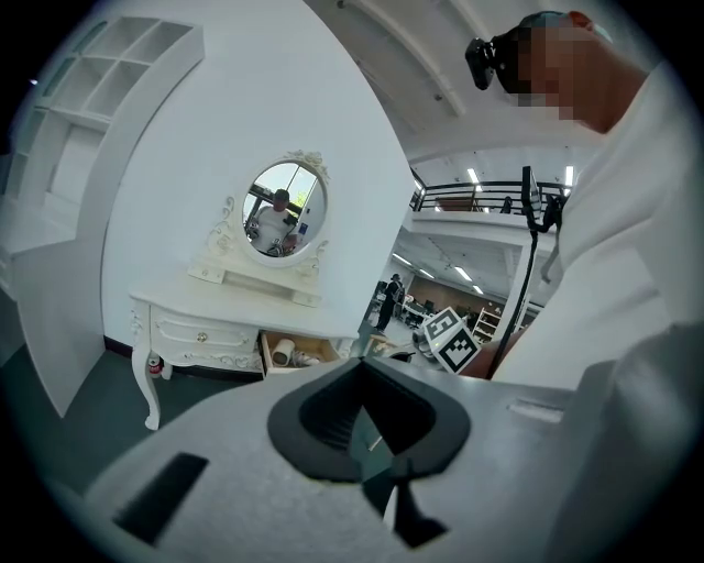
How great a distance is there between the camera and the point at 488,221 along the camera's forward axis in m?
2.429

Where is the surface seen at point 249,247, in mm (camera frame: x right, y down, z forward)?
(-585, -176, 820)

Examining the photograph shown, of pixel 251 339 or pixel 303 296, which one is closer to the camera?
pixel 251 339

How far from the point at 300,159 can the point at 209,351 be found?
3.436 feet

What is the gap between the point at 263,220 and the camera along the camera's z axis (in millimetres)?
855

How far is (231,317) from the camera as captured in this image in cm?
50.7

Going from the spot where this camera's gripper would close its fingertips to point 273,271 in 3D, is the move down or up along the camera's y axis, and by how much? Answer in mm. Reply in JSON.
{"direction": "up", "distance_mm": 105}

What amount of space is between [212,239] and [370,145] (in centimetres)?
119.5

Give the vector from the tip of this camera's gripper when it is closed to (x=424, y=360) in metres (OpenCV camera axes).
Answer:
(0.104, 0.078, 0.136)

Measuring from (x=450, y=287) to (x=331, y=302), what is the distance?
5.621 meters

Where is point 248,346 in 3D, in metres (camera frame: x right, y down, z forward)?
(-0.430, 0.270, 0.574)

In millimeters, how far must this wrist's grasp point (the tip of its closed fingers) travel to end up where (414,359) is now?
201

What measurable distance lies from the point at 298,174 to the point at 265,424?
1.122 metres

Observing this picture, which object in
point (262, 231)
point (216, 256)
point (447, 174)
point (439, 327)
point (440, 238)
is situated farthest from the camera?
point (447, 174)

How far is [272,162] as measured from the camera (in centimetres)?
74.2

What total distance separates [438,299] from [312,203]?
225.67 inches

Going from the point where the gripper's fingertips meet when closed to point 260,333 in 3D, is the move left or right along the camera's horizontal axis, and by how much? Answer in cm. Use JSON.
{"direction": "left", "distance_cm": 39.5}

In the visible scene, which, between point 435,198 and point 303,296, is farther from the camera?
point 435,198

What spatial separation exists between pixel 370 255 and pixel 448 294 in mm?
5281

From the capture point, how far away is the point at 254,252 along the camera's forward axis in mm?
844

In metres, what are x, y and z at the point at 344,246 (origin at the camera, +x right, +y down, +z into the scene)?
(-0.074, -0.235, 1.170)

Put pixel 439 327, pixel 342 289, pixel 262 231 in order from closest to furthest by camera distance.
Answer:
pixel 439 327 < pixel 262 231 < pixel 342 289

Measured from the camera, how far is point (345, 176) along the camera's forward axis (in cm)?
100.4

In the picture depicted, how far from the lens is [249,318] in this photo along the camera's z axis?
1.836 ft

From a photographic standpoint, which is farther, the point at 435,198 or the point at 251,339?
the point at 435,198

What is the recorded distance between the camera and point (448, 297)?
5.441m

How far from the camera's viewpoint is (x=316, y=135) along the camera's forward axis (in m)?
0.808
